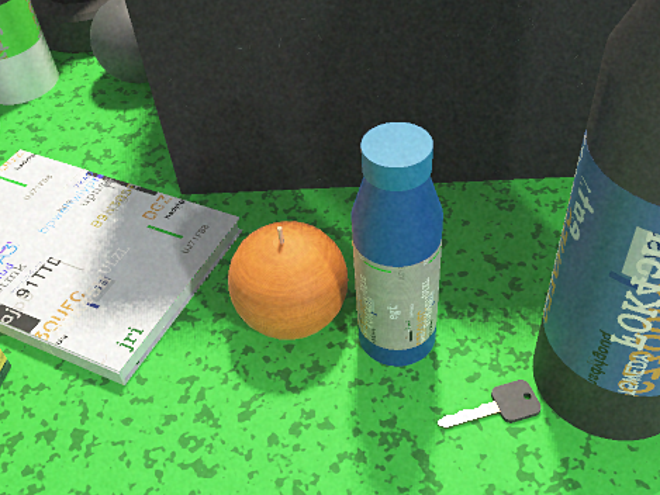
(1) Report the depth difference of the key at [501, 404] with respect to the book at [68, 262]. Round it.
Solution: -0.07 m.
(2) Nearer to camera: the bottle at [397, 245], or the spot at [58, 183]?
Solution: The bottle at [397, 245].
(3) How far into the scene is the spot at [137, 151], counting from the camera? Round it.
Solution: 0.53 m.
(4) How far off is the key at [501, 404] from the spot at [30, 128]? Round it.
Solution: 0.41 m.
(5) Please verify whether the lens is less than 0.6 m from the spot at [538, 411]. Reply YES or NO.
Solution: YES.
